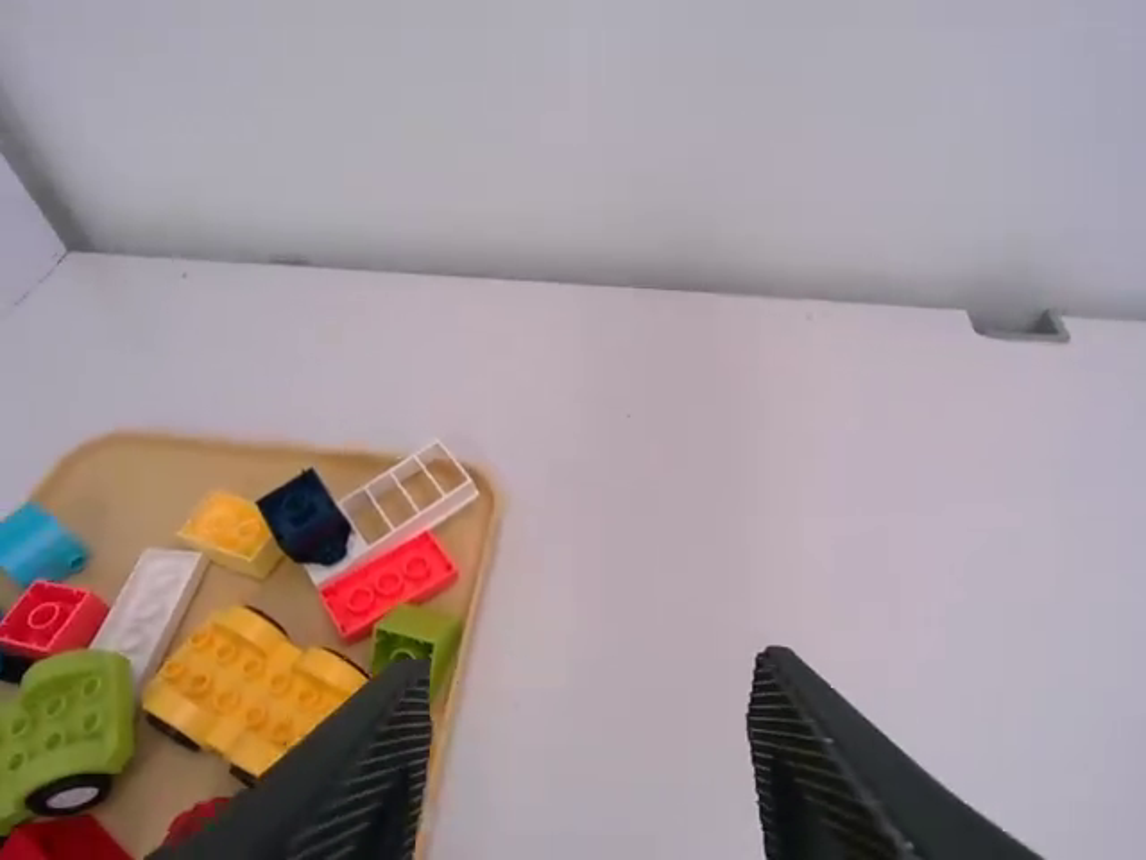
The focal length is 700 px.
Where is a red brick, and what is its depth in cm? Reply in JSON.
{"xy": [389, 586], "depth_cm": 35.3}
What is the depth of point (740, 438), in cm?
43.8
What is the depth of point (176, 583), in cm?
35.9
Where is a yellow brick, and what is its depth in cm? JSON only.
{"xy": [231, 525], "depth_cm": 36.8}
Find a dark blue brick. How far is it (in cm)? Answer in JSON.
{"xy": [303, 518], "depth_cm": 33.6}
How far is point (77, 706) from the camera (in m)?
0.29
